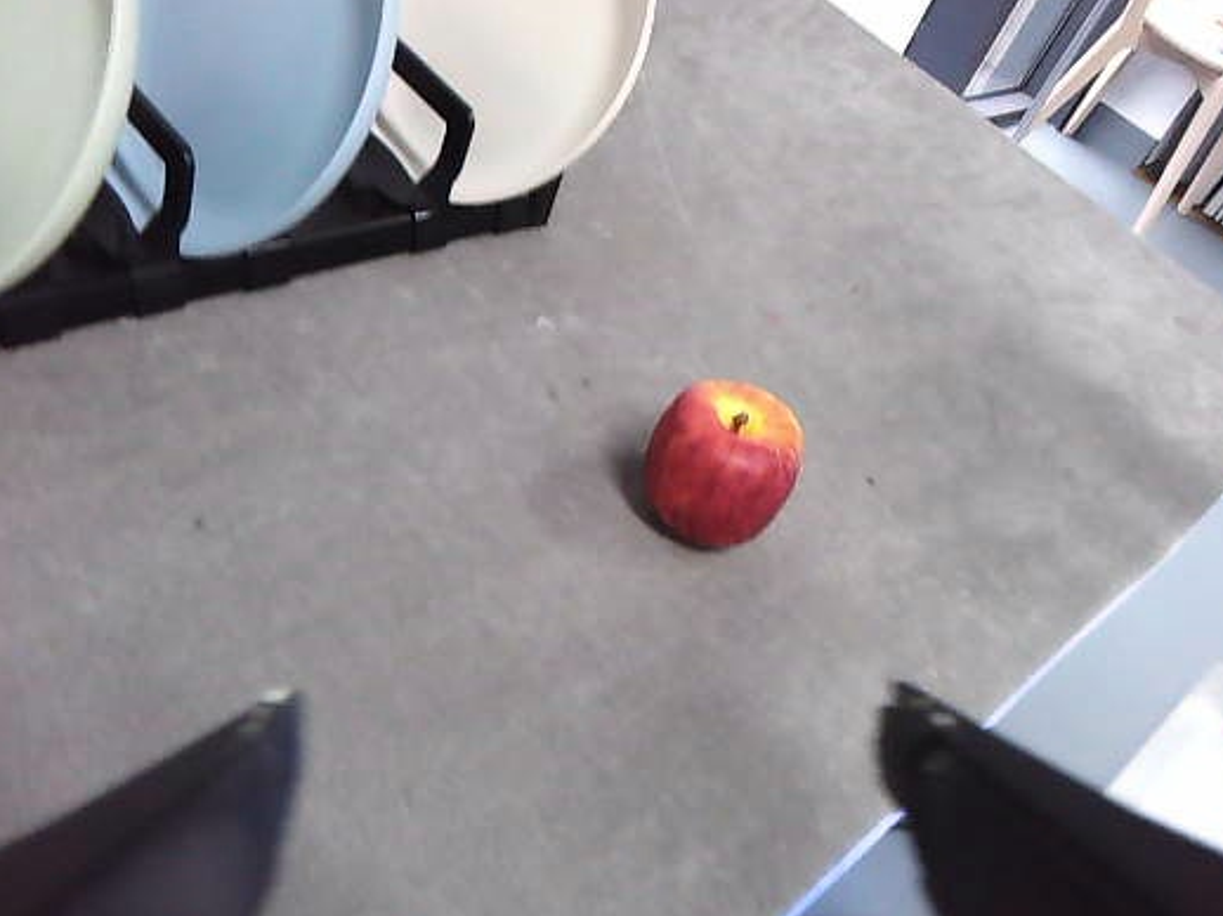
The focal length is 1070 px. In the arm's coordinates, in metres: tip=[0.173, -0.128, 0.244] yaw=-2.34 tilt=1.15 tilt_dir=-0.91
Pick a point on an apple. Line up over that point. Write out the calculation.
Apple: at (728, 440)
Spot straight below the gripper: below the picture
Offset right in the picture ~ 0.117 m
Offset up in the picture ~ 0.277 m
Picture right, in the arm's axes = (cos(yaw), sin(yaw)) = (cos(-2.34), sin(-2.34)) = (-0.696, -0.718)
Picture up, in the arm's axes = (-sin(yaw), cos(yaw)) = (0.718, -0.696)
Move = offset right * picture right + offset up * picture up = 0.117 * (-0.696, -0.718) + 0.277 * (0.718, -0.696) = (0.117, -0.277) m
Target = tip + move = (0.173, -0.128) + (0.117, -0.277) = (0.290, -0.405) m
Distance to move = sqrt(0.117**2 + (-0.277)**2) = 0.301 m
Lined up before the move (within 0.02 m)? 0.301 >= 0.02, so no
